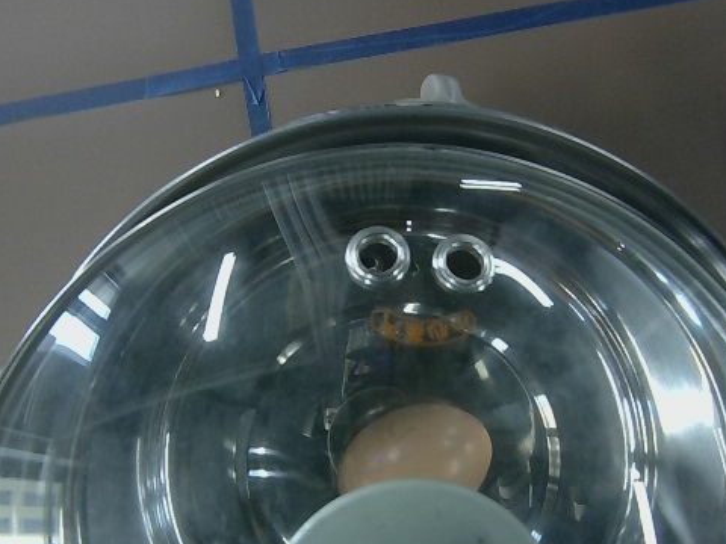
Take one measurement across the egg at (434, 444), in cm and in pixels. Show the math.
True size ~ 5.5 cm
Edge pixels: (345, 448), (491, 443)
Size in pixels = sqrt((491 - 345)**2 + (448 - 443)**2) = 146 px
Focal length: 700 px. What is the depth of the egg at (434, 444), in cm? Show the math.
Distance = focal length * true size / size in pixels = 700 * 5.5 / 146 = 26.4 cm
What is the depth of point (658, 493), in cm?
23.1
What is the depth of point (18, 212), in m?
0.327
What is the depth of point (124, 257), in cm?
18.4
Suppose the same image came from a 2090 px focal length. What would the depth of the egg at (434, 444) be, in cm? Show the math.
Distance = focal length * true size / size in pixels = 2090 * 5.5 / 146 = 78.7 cm
